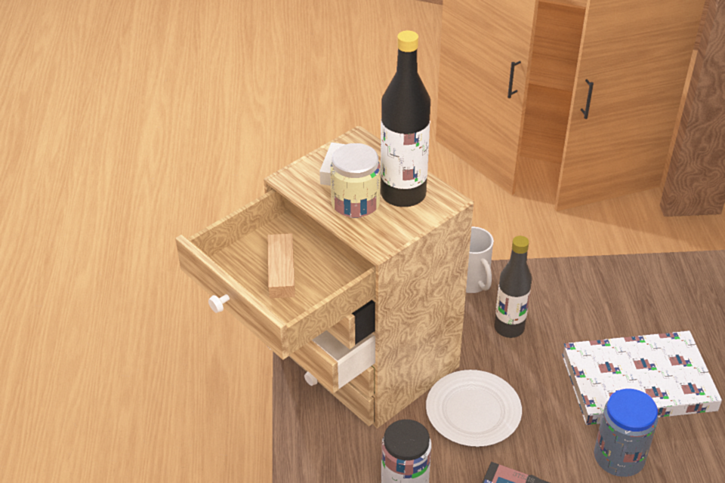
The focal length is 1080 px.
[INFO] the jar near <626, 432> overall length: 0.16 m.
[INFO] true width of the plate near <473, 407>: 0.17 m.
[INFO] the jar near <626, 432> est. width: 0.09 m.
